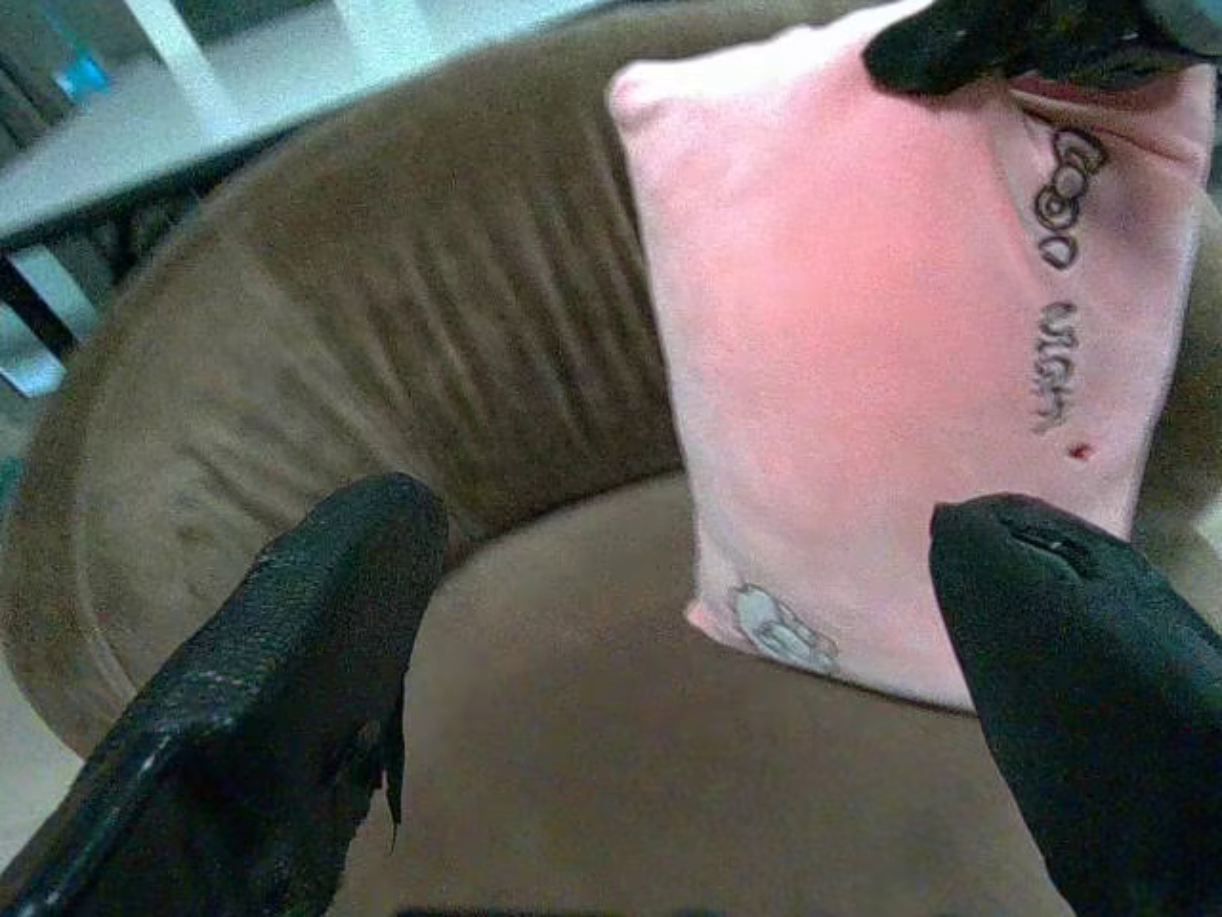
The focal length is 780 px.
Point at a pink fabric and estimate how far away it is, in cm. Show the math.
Position in the image: (875, 316)
Edge pixels: (655, 303), (1164, 395)
Span in pixels = sqrt((1164 - 655)^2 + (395 - 303)^2) = 517 px
True span ≈ 25.1 cm
Distance from the camera = focal length * true span / span in pixels = 780 * 25.1 / 517 = 37.9 cm
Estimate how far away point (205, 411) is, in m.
0.57
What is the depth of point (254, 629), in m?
0.07
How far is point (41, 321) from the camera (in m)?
0.86
